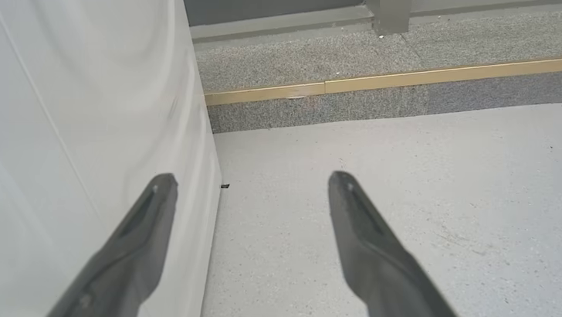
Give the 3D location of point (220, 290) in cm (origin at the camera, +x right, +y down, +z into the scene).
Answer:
(-9.4, 19.9, 59.0)

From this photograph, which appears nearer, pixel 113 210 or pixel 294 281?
pixel 113 210

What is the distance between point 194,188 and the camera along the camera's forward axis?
1.819ft

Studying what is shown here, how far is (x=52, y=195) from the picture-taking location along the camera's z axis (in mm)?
229

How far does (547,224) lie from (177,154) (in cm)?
59.5

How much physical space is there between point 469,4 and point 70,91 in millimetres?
1073

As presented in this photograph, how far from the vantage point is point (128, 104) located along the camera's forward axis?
13.39 inches

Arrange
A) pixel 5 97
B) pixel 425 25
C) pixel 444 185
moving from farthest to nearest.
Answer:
pixel 425 25, pixel 444 185, pixel 5 97

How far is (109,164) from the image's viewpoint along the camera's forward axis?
0.988 ft

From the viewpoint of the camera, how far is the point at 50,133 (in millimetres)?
227

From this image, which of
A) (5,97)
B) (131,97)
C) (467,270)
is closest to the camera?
(5,97)

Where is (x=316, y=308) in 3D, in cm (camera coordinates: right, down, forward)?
(4.8, 21.1, 56.1)

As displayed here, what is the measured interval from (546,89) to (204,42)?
2.791 ft

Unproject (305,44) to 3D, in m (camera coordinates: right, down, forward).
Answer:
(0.064, -0.308, 1.012)

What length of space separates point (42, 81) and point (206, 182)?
426 millimetres

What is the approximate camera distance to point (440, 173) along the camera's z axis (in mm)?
758

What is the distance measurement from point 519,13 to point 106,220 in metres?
1.159

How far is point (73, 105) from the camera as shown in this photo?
0.253m

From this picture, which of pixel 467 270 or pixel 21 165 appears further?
pixel 467 270

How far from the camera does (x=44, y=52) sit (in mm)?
221

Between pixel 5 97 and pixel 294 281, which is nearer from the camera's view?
pixel 5 97

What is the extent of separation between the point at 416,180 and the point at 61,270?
2.121 ft

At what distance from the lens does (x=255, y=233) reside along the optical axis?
0.673 m
